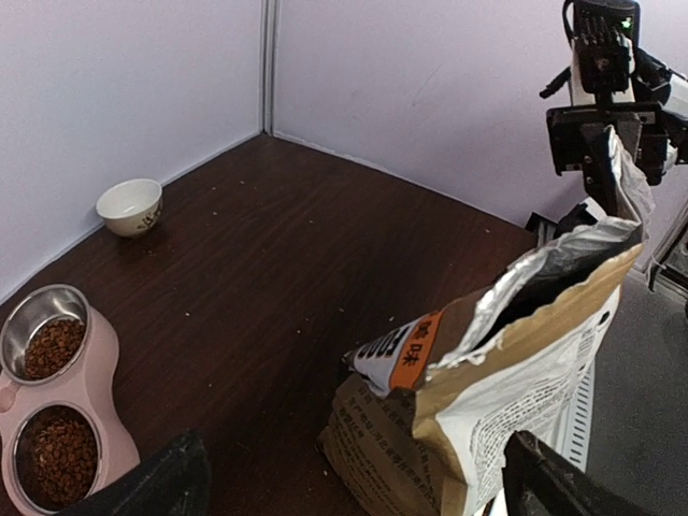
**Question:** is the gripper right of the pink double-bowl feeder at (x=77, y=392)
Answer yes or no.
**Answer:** Yes

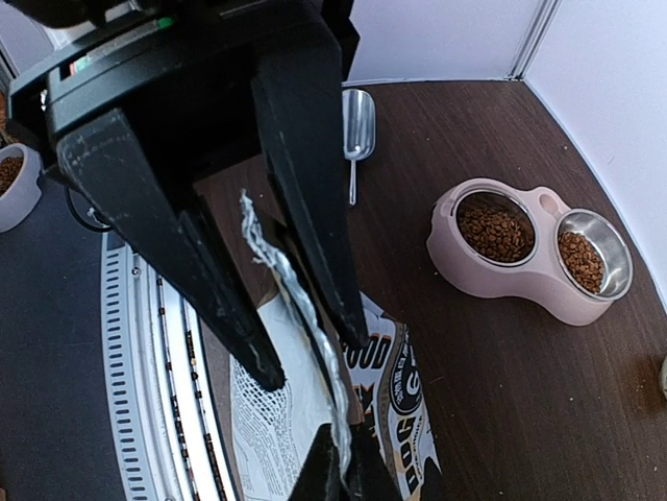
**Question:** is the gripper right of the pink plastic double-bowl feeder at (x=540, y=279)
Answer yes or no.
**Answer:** No

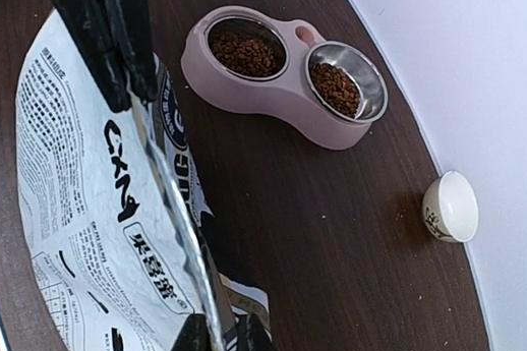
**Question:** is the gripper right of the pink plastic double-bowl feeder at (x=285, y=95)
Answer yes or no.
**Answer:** No

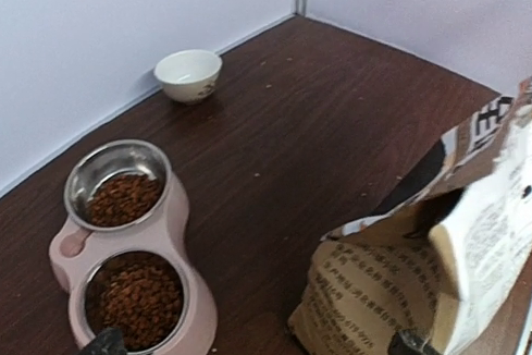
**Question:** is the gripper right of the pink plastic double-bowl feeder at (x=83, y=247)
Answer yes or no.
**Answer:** Yes

